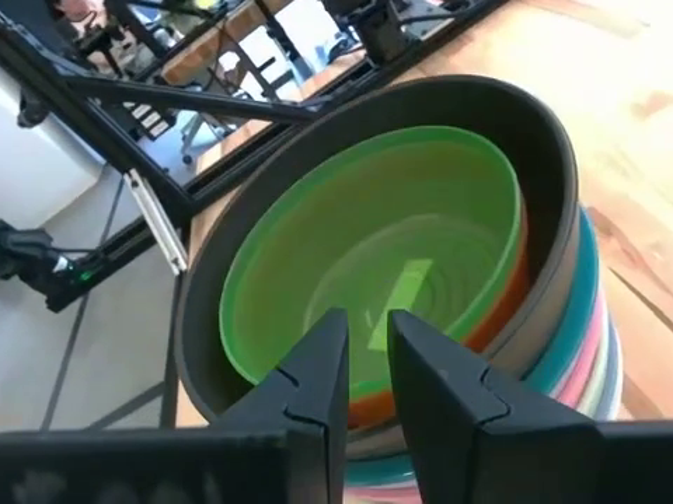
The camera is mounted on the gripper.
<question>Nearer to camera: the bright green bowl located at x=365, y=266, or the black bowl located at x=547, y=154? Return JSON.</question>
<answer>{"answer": "black bowl"}</answer>
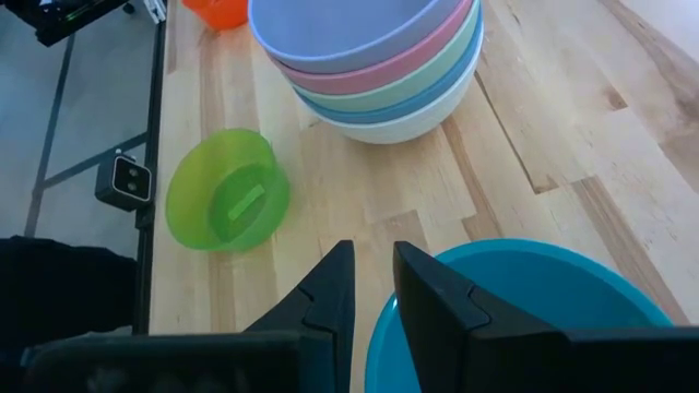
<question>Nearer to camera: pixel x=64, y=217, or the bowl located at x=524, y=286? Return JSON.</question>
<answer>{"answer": "bowl located at x=524, y=286"}</answer>
